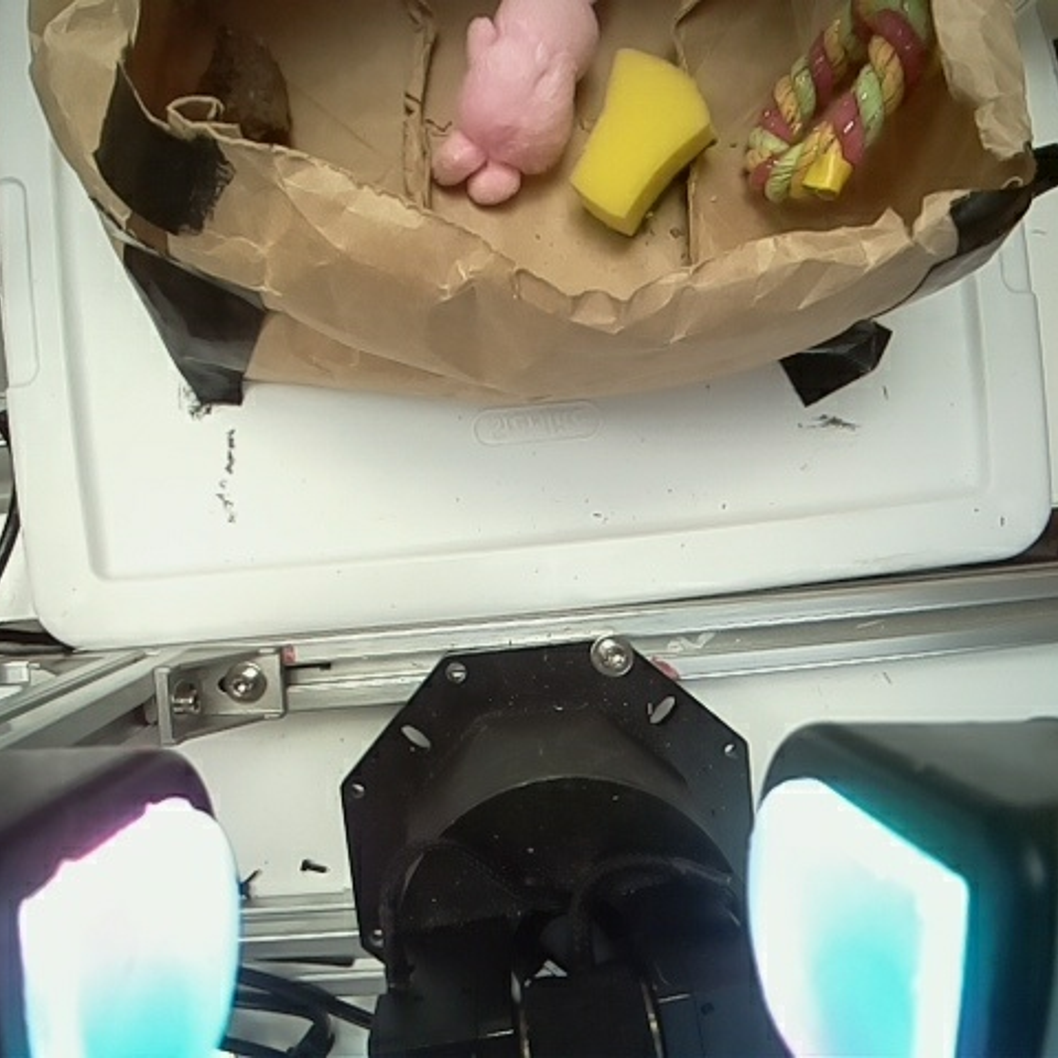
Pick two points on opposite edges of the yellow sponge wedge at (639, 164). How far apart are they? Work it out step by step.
Physical span ≈ 6.2 cm
Edges: (616, 230), (676, 67)
Span in the image = sqrt((676 - 616)^2 + (230 - 67)^2) = 174 px
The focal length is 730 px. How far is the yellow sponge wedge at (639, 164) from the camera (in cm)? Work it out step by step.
Depth = focal length * physical span / span in the image = 730 * 6.2 / 174 = 26.0 cm
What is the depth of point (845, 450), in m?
0.27
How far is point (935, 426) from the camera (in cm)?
27.3
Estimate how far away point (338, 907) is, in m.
0.28
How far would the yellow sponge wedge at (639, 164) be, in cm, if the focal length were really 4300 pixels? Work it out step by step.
Depth = focal length * physical span / span in the image = 4300 * 6.2 / 174 = 153.2 cm
